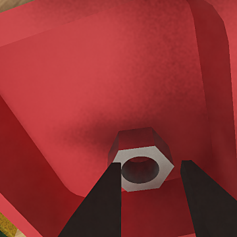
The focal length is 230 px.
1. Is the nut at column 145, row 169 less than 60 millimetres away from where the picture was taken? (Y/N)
N.
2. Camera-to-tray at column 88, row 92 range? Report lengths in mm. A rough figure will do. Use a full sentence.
The tray at column 88, row 92 lies at roughly 117 millimetres from the camera.
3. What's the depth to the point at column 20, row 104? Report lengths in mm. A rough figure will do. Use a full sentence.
The distance between the lens and the point at column 20, row 104 is 121 millimetres.
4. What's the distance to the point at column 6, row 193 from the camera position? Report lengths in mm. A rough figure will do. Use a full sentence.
From the viewpoint of this photo, the point at column 6, row 193 is 104 millimetres away.
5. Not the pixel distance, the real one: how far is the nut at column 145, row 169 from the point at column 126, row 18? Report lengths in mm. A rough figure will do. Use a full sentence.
Going straight from the nut at column 145, row 169 to the point at column 126, row 18 covers 84 millimetres.
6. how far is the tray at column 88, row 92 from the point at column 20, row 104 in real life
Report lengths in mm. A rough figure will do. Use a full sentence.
From the point at column 20, row 104 to the tray at column 88, row 92 it is 36 millimetres.
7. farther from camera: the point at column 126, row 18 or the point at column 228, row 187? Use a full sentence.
Between the point at column 126, row 18 and the point at column 228, row 187, the one lying at greater depth is the point at column 228, row 187.
